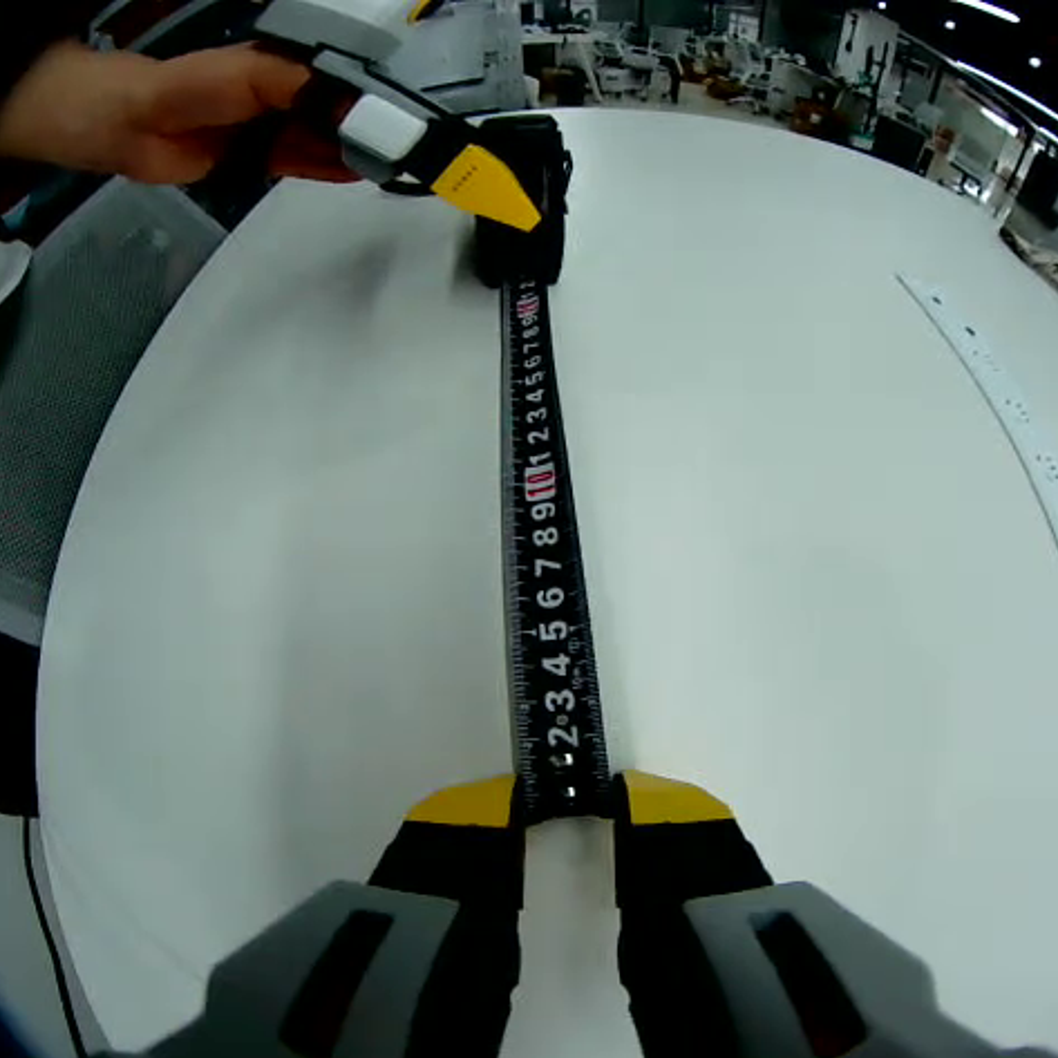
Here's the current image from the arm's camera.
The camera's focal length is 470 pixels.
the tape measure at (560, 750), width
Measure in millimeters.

Just about 23 millimeters.

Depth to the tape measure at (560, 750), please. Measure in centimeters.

Estimated at 11.4 centimeters.

